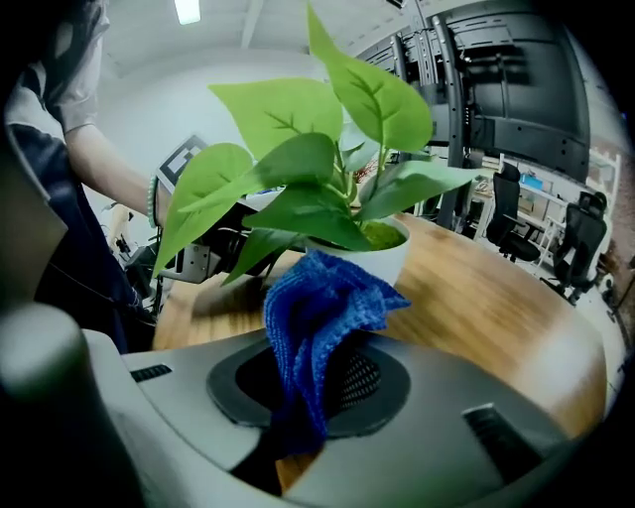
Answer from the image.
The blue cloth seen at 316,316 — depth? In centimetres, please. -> 8 centimetres.
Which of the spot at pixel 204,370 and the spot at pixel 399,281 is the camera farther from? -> The spot at pixel 399,281.
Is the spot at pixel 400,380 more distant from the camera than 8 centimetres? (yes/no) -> No.
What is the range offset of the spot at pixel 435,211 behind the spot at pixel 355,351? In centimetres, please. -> 123 centimetres.
